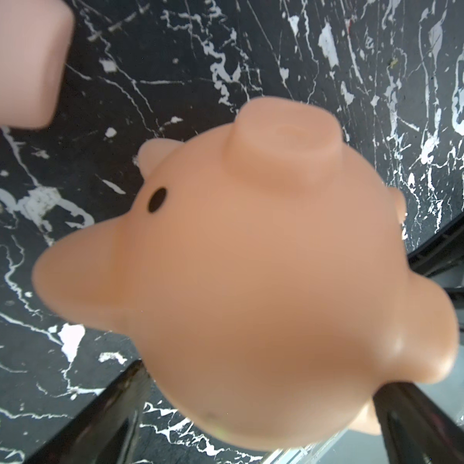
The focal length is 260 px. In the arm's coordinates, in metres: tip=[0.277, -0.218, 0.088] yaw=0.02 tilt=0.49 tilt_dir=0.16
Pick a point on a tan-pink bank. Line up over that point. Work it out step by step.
Tan-pink bank: at (236, 227)
Spot straight below the gripper: (204, 269)
Offset right in the image ~ -0.011 m, after correcting for the viewing angle (in raw pixels, the point is right of the landing spot)
Offset up in the image ~ 0.059 m
Image right, in the arm's axes = (cos(yaw), sin(yaw)) = (cos(0.02), sin(0.02)) = (1.000, 0.020)
Image up, in the arm's axes = (-sin(yaw), cos(yaw)) = (-0.020, 1.000)
Move = offset right * image right + offset up * image up = -0.011 * (1.000, 0.020) + 0.059 * (-0.020, 1.000) = (-0.012, 0.059) m
Target = tip + move = (0.277, -0.218) + (-0.012, 0.059) = (0.265, -0.159) m
Distance to move = sqrt((-0.012)**2 + 0.059**2) = 0.060 m
Lined up to begin with (within 0.02 m)? 0.060 >= 0.02, so no
